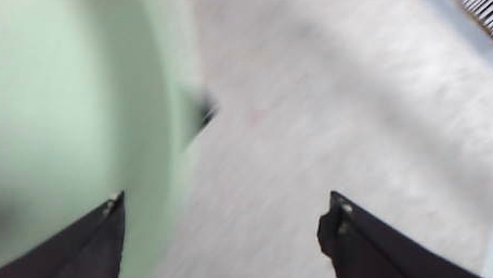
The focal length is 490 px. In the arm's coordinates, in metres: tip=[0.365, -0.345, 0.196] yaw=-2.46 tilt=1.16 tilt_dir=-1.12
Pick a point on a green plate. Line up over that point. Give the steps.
Green plate: pixel (14, 66)
Spot straight below the gripper: below the image
Error right in the image ≈ -0.066 m
Error up in the image ≈ 0.095 m
Image right, in the arm's axes = (cos(yaw), sin(yaw)) = (cos(-2.46), sin(-2.46)) = (-0.777, -0.630)
Image up, in the arm's axes = (-sin(yaw), cos(yaw)) = (0.630, -0.777)
Move = error right × image right + error up × image up = -0.066 × (-0.777, -0.630) + 0.095 × (0.630, -0.777) = (0.111, -0.032) m
Target = tip + move = (0.365, -0.345) + (0.111, -0.032) = (0.476, -0.377) m
Distance to move = √(0.111² + (-0.032)²) = 0.116 m
Lined up before the move (within 0.02 m)? 0.116 ≥ 0.02, so no
